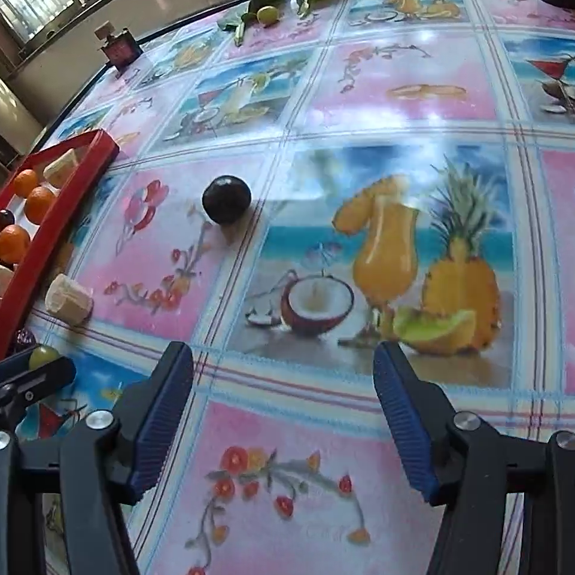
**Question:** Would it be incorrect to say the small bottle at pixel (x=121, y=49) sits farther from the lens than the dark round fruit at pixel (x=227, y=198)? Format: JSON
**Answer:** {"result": "no"}

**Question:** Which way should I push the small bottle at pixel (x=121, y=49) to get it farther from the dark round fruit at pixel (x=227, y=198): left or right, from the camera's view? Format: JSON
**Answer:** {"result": "left"}

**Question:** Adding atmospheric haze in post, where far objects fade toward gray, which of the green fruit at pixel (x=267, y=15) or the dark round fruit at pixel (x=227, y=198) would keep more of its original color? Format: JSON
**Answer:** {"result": "the dark round fruit"}

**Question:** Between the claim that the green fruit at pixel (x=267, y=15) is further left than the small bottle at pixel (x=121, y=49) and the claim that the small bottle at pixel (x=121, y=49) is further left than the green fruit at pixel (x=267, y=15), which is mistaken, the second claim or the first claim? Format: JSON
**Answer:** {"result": "the first claim"}

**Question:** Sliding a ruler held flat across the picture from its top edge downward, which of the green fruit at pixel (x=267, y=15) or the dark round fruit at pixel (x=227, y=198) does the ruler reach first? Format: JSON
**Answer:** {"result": "the green fruit"}

